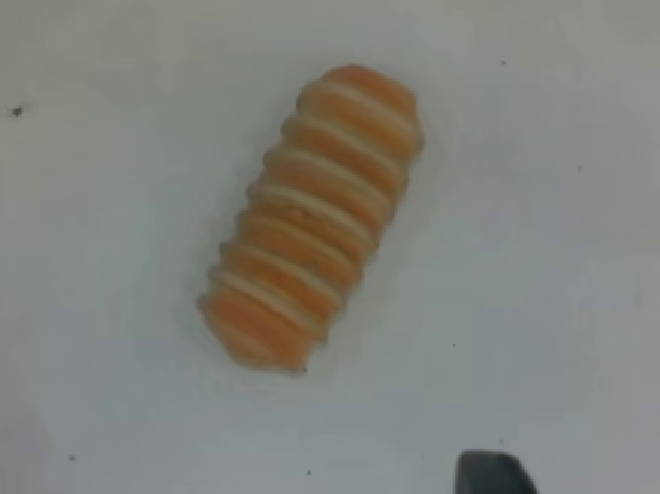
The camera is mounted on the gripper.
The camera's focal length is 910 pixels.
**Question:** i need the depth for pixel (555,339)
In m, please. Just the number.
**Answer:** 0.424

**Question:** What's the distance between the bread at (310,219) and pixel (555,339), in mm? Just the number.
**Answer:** 128

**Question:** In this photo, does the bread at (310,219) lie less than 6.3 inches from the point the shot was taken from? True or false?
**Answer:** false

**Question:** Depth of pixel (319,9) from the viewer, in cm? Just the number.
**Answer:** 47.0

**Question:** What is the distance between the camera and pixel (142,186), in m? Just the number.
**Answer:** 0.439

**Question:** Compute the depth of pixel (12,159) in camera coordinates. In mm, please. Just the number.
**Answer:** 441

